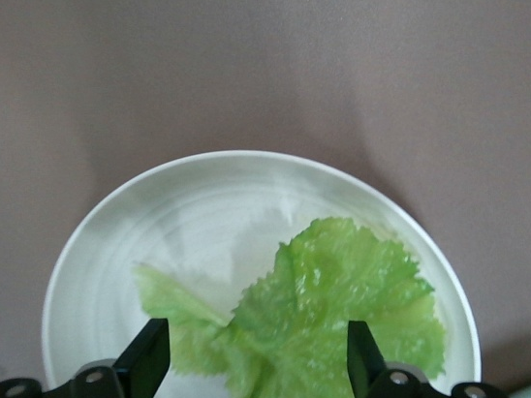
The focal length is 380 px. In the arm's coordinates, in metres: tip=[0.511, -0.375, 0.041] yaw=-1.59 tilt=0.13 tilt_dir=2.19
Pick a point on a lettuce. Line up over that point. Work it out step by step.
Lettuce: at (279, 352)
Going straight down, the gripper lands at: (266, 319)
Offset right in the picture ≈ 0.007 m
Offset up in the picture ≈ -0.015 m
Picture right, in the arm's axes = (cos(yaw), sin(yaw)) = (cos(-1.59), sin(-1.59)) = (-0.019, -1.000)
Picture up, in the arm's axes = (-sin(yaw), cos(yaw)) = (1.000, -0.019)
Move = offset right × picture right + offset up × picture up = 0.007 × (-0.019, -1.000) + (-0.015) × (1.000, -0.019) = (-0.015, -0.007) m
New position = tip + move = (0.511, -0.375) + (-0.015, -0.007) = (0.496, -0.382) m
Length of the move = √((-0.015)² + (-0.007)²) = 0.017 m
Lined up already (within 0.02 m)? 0.017 < 0.02, so yes
